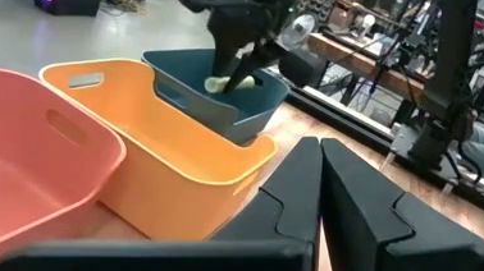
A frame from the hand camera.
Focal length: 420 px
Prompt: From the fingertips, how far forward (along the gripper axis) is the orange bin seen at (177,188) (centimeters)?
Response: around 16.5 cm

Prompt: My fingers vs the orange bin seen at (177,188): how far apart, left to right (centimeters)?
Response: left: 9.1 cm

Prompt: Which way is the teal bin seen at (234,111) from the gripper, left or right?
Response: left

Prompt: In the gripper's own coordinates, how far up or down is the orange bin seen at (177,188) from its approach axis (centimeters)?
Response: down: 11.8 cm

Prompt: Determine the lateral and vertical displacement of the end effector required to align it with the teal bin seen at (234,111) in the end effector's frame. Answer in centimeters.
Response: left: 6.9 cm and down: 12.6 cm

